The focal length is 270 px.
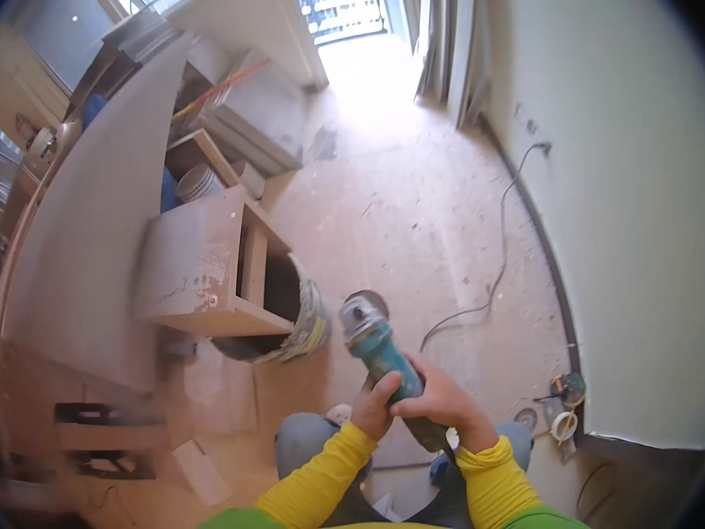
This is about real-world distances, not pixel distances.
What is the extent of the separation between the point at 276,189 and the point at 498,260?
0.99 m

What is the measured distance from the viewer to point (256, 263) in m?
0.51

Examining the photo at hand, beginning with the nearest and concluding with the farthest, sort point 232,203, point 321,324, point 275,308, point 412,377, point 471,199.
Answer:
1. point 412,377
2. point 232,203
3. point 275,308
4. point 321,324
5. point 471,199

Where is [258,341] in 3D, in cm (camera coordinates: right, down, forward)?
(-31.3, 26.1, 85.7)

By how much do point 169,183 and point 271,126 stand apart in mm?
564

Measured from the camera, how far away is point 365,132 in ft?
4.08

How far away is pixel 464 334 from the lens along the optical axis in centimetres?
80.7

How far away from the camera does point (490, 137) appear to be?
3.519 ft

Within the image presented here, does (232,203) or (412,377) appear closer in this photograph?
(412,377)

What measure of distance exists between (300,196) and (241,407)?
35.20 inches

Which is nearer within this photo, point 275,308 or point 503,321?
point 275,308

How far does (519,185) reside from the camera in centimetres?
86.0

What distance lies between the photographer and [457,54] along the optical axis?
837 millimetres

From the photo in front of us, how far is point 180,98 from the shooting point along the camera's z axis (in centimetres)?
87.4

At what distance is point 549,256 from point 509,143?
1.547 feet

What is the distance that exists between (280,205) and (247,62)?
2.494ft

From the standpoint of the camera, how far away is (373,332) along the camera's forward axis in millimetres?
367

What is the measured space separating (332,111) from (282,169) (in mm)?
530

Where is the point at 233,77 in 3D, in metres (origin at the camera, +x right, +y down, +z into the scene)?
(-0.533, -0.869, 0.951)

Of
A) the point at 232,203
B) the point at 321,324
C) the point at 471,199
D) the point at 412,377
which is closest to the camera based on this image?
the point at 412,377

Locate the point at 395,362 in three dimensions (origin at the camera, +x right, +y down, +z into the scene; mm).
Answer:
(60, 135, 358)

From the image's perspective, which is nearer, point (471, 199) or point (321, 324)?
point (321, 324)

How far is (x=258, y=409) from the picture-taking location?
2.746 ft
